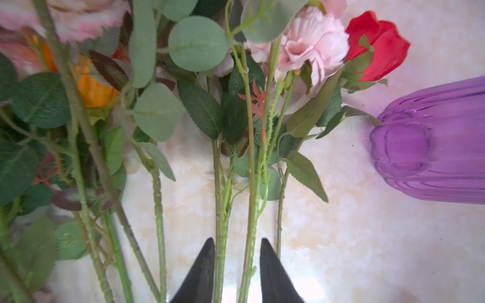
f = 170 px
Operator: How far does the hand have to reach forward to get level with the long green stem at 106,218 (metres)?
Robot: 0.053 metres
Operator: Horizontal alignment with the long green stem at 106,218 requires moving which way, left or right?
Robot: left
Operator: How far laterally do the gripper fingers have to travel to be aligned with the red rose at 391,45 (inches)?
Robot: right: 5.6 inches
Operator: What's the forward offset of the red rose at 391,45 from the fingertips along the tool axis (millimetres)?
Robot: 113 millimetres
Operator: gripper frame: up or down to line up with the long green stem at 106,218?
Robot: down
